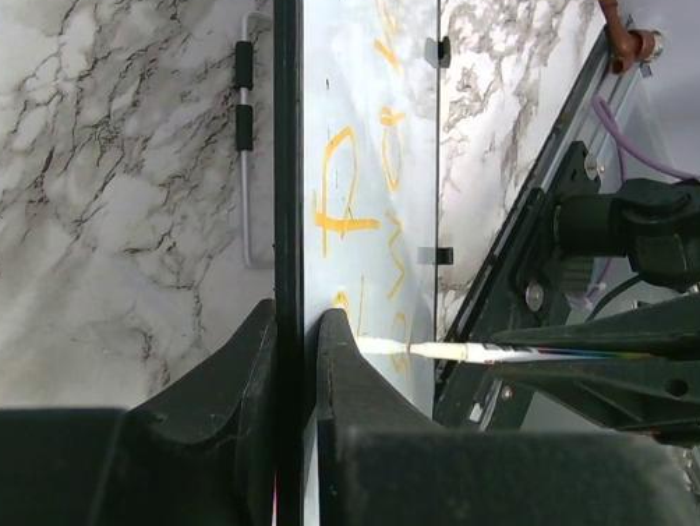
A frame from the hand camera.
Comparing how far the surface at (246, 484) and the surface at (183, 321) are from the camera, the nearer is the surface at (246, 484).
The camera depth at the surface at (314, 116) is 13.2 centimeters.
Of the surface at (352, 87) and the surface at (693, 357), the lower depth value goes to the surface at (352, 87).
The estimated depth of the surface at (664, 190) from the camera is 47.8 centimeters.
In camera coordinates, the surface at (326, 73) has a depth of 14.3 centimeters.
